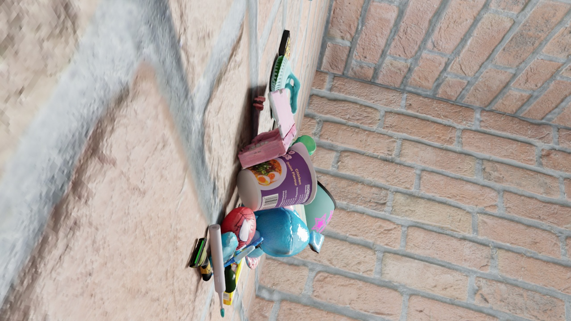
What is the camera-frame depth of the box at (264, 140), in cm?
82.2
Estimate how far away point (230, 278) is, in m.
0.905
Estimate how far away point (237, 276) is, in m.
1.040
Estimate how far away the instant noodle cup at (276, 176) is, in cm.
80.3
